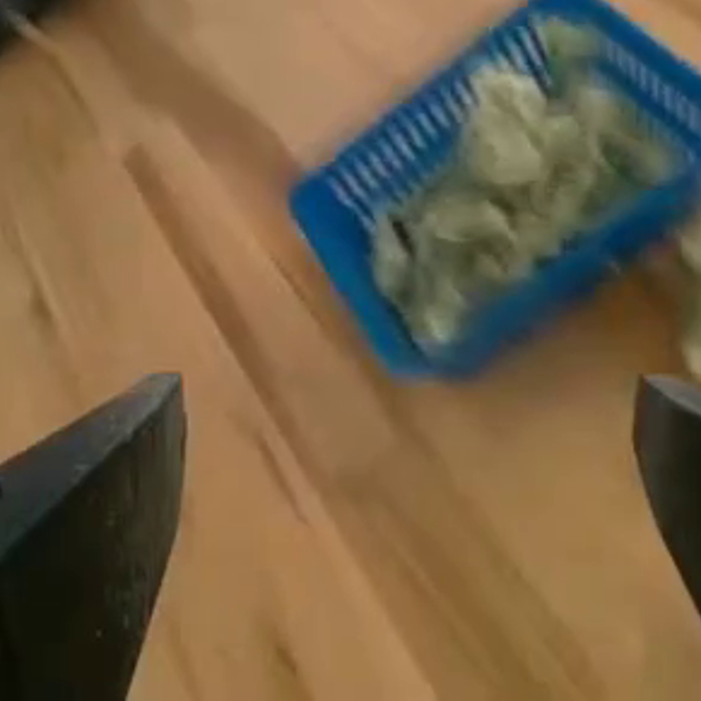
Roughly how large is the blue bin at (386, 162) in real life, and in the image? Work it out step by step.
Real span ≈ 15.5 cm
Edges: (352, 312), (674, 55)
Apparent span = √((674 - 352)² + (312 - 55)²) = 412 px
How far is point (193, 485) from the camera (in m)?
0.377
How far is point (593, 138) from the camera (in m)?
0.300
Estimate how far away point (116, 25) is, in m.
0.597
